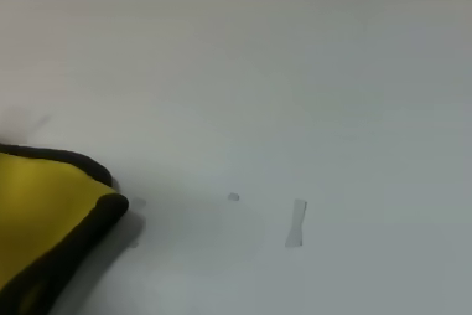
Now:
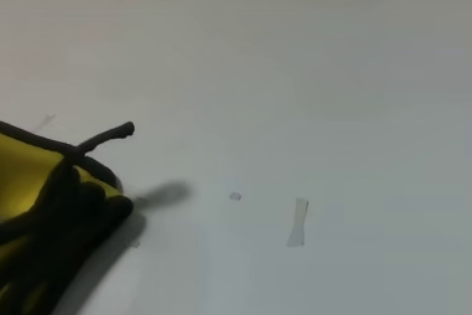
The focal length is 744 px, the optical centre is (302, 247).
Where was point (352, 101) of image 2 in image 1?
[350, 101]
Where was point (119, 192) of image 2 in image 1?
[114, 190]
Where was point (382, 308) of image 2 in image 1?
[380, 308]
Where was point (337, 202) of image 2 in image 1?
[335, 202]
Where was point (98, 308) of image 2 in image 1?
[97, 308]
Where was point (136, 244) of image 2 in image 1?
[135, 245]
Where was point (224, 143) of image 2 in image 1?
[222, 143]
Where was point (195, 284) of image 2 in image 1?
[193, 284]
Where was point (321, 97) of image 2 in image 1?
[319, 97]
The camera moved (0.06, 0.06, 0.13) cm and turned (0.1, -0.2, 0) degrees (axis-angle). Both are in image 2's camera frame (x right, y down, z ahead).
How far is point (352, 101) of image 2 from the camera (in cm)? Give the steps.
Match in image 1: (350, 101)
Lens distortion: small
Without the rotation = (350, 101) rotated by (-0.1, 0.2, 0) degrees = (353, 102)
Disparity in x = 353 - 352 = 1 px, too small to triangulate
Estimated depth ≈ 50.9 cm
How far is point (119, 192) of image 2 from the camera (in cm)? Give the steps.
Match in image 1: (114, 190)
Lens distortion: small
Without the rotation = (114, 190) rotated by (-0.1, 0.2, 0) degrees = (117, 191)
Disparity in x = 117 - 119 = -2 px, too small to triangulate
Estimated depth ≈ 45.4 cm
